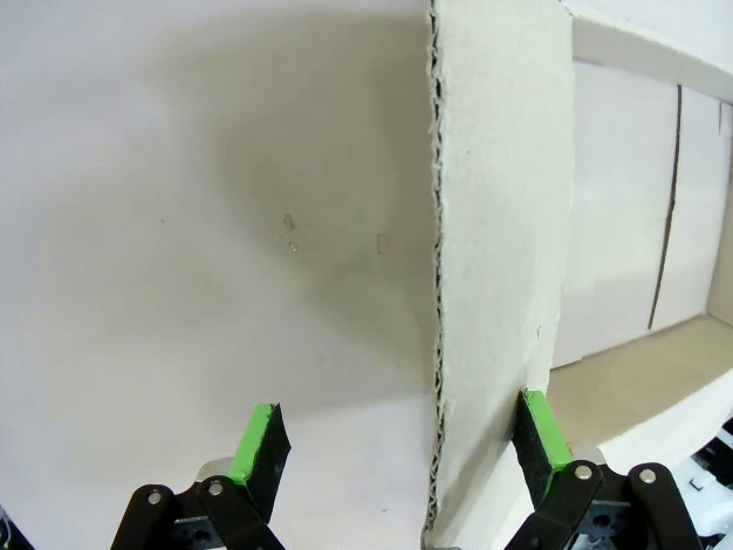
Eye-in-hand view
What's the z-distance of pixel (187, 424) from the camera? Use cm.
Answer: About 26.2 centimetres.
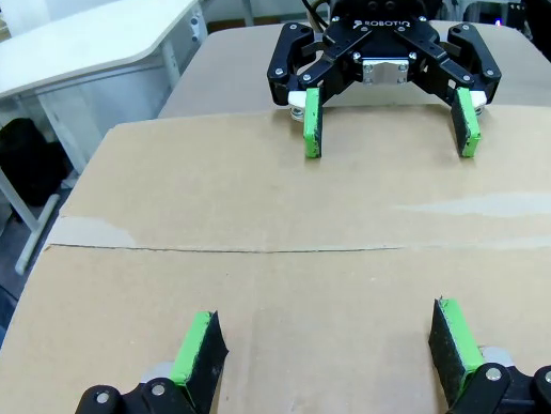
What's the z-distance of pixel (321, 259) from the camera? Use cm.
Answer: About 16.7 centimetres.
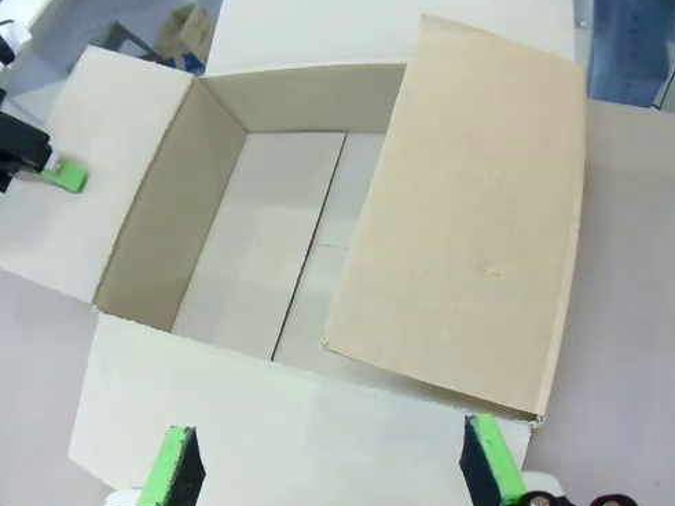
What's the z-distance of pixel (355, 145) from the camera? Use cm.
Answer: About 47.5 centimetres.
